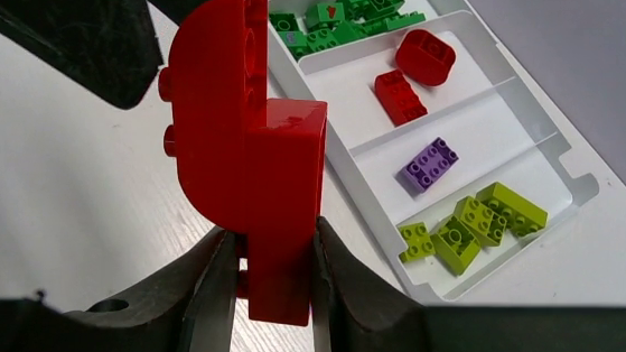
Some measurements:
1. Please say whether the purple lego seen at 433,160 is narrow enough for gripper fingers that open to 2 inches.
Yes.
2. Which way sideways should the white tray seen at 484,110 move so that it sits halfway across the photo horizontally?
Left.
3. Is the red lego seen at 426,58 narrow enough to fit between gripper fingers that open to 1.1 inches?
No.
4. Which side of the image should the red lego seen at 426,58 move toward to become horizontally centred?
Left.
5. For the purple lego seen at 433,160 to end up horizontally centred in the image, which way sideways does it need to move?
Left.
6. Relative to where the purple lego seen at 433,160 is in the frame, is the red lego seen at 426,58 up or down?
Up.
